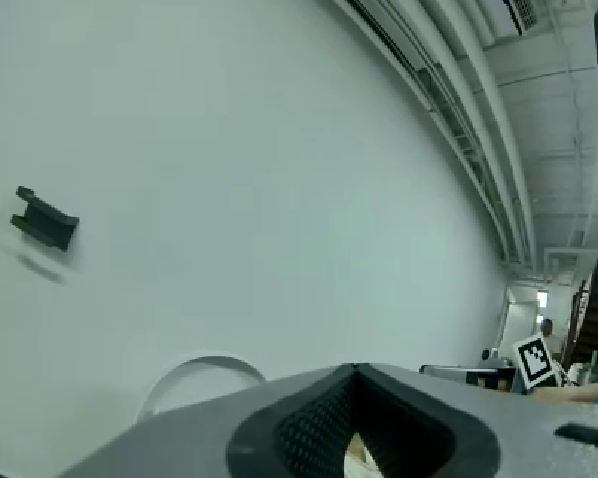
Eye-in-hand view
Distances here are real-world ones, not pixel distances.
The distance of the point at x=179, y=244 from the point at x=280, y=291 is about 36.8 centimeters.
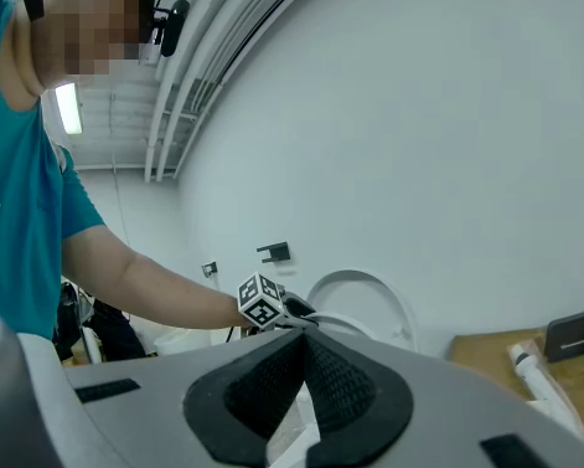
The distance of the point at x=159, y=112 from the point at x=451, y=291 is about 233.8 centimeters.
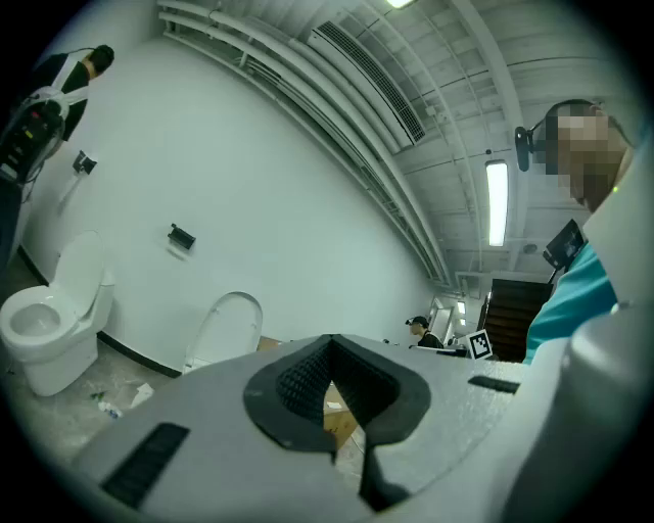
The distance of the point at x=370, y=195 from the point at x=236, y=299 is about 185.2 centimeters.
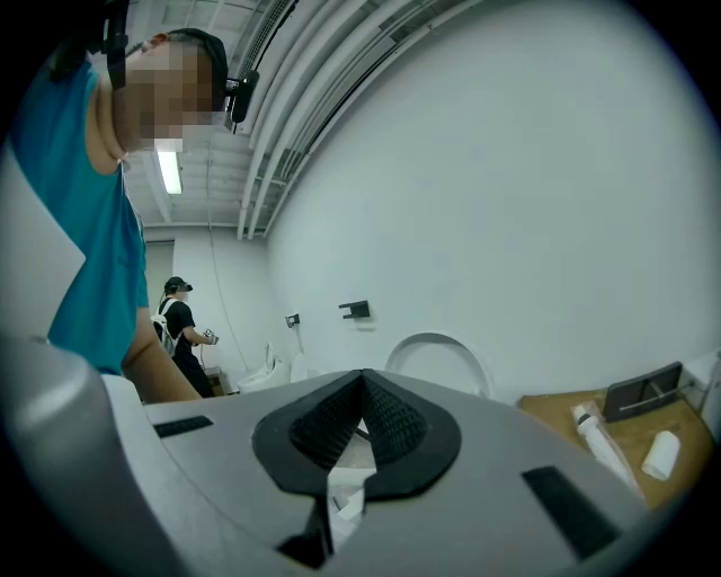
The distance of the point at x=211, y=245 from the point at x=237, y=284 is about 78.6 centimeters.
